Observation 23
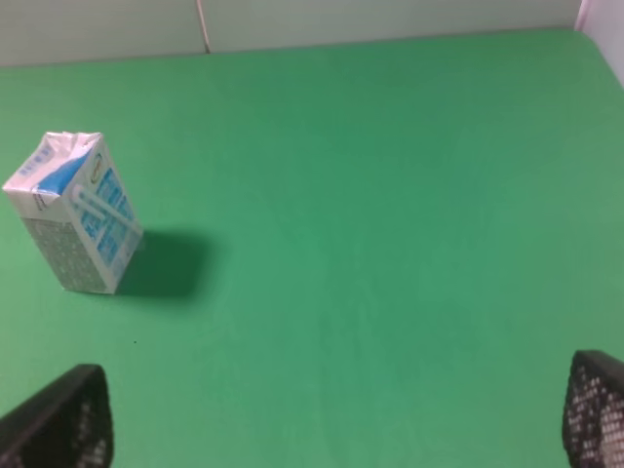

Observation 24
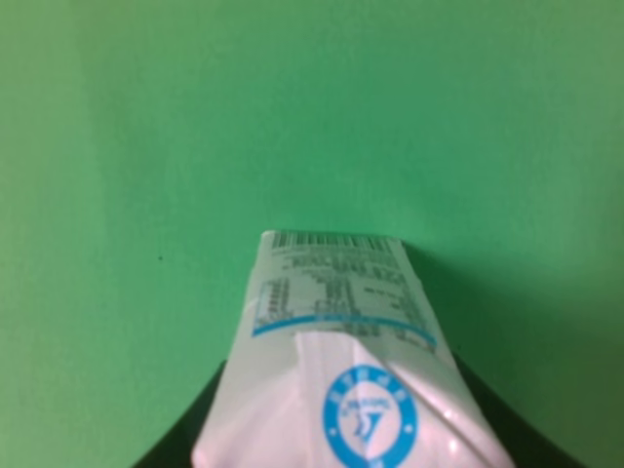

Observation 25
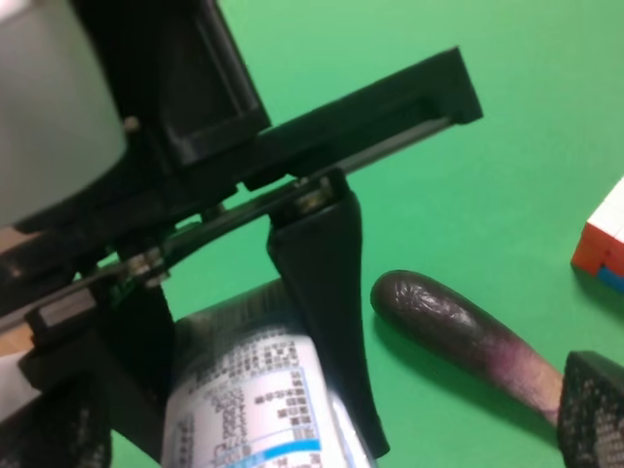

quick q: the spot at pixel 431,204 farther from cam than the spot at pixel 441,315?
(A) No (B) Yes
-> B
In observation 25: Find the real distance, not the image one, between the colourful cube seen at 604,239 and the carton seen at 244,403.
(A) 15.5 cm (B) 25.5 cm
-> B
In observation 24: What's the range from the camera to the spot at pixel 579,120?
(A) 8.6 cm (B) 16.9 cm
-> B
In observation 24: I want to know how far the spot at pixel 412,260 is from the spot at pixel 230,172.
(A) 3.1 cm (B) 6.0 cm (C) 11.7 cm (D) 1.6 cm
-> B
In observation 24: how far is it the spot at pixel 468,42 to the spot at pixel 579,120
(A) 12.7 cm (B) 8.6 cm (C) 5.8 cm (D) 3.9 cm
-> D
